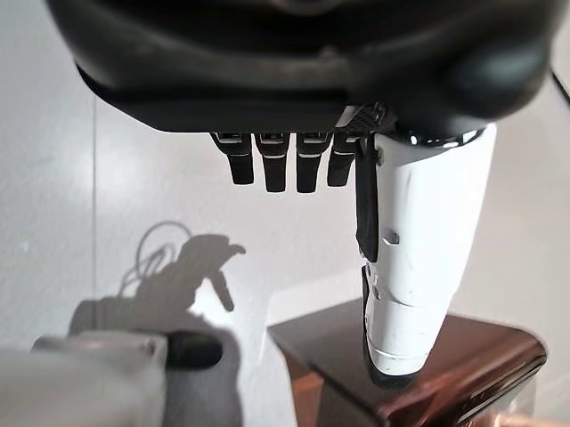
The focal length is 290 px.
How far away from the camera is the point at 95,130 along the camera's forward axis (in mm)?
596

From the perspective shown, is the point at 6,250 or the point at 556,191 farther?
the point at 556,191

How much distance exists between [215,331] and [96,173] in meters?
0.388

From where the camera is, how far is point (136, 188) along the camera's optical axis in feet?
1.935

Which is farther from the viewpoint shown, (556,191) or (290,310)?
(556,191)

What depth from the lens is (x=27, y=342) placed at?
1.533 ft

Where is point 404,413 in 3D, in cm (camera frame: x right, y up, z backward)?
(10.7, -19.4, -27.4)

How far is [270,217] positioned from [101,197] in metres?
0.338

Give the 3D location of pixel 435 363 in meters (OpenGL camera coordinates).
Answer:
(0.168, -0.181, -0.338)

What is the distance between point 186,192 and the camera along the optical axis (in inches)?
24.41

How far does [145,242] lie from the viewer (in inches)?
22.26

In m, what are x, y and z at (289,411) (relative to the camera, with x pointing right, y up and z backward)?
(-0.005, -0.396, -0.566)

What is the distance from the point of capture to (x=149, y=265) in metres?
0.556

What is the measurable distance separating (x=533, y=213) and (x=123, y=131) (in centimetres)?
124.0

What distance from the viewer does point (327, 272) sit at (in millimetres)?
671

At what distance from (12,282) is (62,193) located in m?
0.169

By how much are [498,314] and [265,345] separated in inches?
26.17

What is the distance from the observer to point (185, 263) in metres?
0.578

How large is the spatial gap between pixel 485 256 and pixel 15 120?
3.872 feet

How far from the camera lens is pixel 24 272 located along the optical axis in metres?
0.491

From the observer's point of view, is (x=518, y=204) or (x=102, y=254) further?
(x=518, y=204)
